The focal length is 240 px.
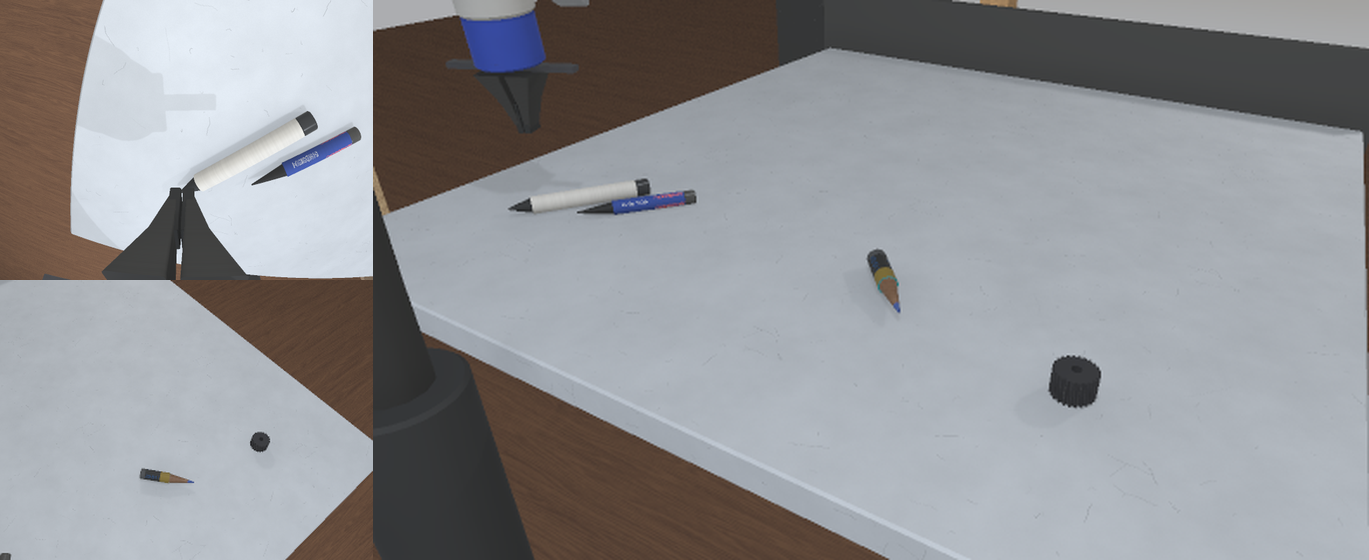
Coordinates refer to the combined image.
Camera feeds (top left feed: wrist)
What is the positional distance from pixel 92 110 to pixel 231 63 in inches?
4.71

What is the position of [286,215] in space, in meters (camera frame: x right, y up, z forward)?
(0.116, -0.087, 0.250)

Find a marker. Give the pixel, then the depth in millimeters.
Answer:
(254, 152), 189 millimeters

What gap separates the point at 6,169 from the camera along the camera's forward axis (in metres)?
1.10

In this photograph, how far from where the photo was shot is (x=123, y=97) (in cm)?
18.6

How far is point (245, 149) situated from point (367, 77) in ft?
0.44

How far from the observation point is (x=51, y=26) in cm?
74.0

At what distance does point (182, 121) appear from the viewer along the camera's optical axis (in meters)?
0.20

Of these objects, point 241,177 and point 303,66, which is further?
point 241,177

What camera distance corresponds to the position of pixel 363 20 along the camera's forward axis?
0.460 feet

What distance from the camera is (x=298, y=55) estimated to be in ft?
0.53

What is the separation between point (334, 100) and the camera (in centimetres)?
17.8

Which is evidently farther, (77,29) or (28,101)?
(28,101)

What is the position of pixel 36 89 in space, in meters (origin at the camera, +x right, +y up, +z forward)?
(-0.643, 0.218, 0.868)

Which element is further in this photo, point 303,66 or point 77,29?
point 77,29

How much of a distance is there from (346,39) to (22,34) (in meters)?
1.06

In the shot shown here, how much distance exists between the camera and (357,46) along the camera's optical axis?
0.499ft

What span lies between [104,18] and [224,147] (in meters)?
0.15
